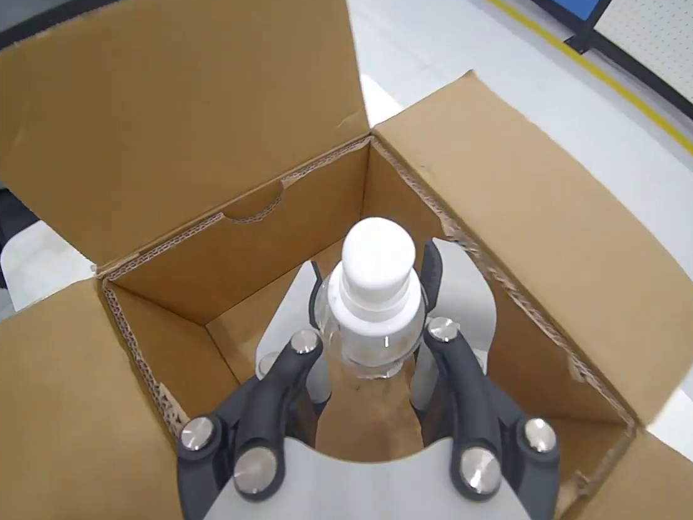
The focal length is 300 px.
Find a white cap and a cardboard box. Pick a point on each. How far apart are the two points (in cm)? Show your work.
White cap: at (373, 288), depth ≈ 7.6 cm
Cardboard box: at (187, 130), depth ≈ 17.5 cm
Gap across the image ≈ 14.0 cm
Depth gap = 17.5 - 7.6 = 9.9 cm
Total distance = sqrt(gap across the image^2 + depth gap^2) = sqrt(14.0^2 + 9.9^2) = 17.1 cm
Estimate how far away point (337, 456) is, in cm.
29.0
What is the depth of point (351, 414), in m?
0.306
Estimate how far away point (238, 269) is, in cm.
28.8
